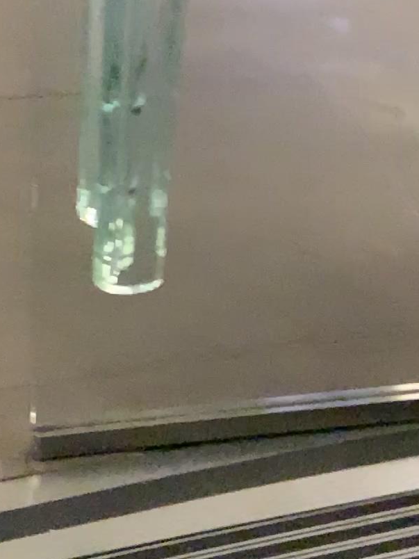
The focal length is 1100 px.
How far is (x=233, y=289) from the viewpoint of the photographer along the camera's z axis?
2035 millimetres

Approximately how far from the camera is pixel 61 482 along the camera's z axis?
5.51ft

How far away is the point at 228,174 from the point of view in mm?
2295

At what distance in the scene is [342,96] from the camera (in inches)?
101

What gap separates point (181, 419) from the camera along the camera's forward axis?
1.78 m

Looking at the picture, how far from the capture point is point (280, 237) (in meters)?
2.16

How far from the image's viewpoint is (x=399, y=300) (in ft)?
6.79

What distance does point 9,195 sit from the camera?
2.18m

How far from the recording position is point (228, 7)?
2.84m

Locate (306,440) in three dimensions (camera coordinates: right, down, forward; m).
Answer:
(0.15, 0.25, 1.79)
